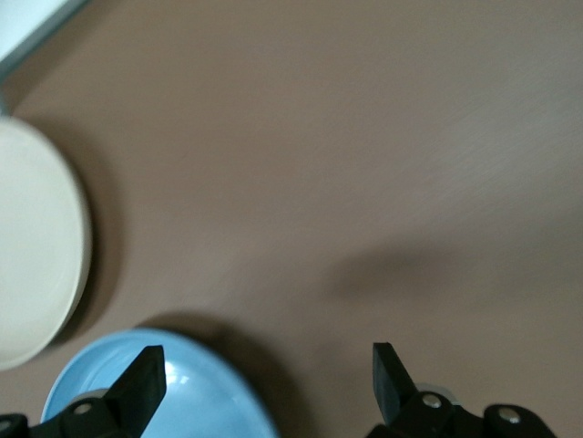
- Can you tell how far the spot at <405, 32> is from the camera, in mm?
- 207 millimeters
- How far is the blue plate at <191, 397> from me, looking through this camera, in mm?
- 239 millimeters
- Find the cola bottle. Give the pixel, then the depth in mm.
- not in the image
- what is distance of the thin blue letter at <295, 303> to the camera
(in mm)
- no thin blue letter visible
